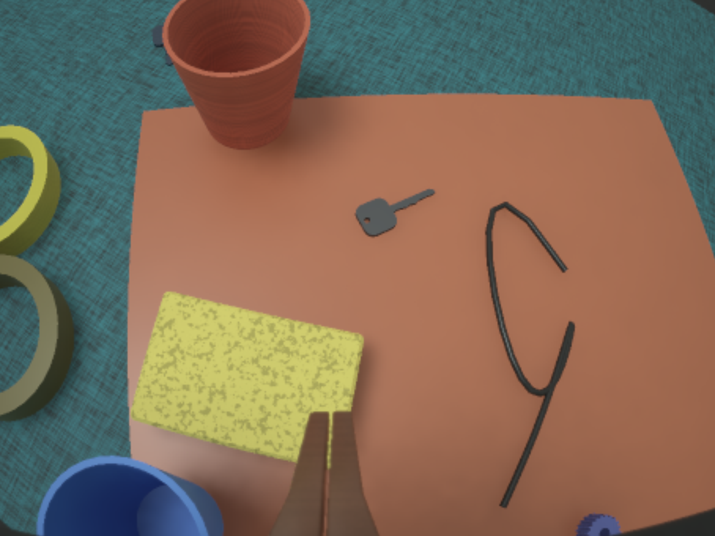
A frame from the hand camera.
If you measured from the camera, how much farther would the key at pixel <385, 213> be than the cup at pixel <131, 509>? Measure in centimetres. Return JSON. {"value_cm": 8.7}
Of the two, point <65, 142> and the sponge at pixel <243, 375>, which one is farther back? Return JSON. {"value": "point <65, 142>"}
For this image, determine the depth of point <701, 465>. Measure in centimetres. Return JSON. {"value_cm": 28.9}
Need depth of point <597, 114> from the camera. Measure in centimetres. Return JSON. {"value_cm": 38.8}
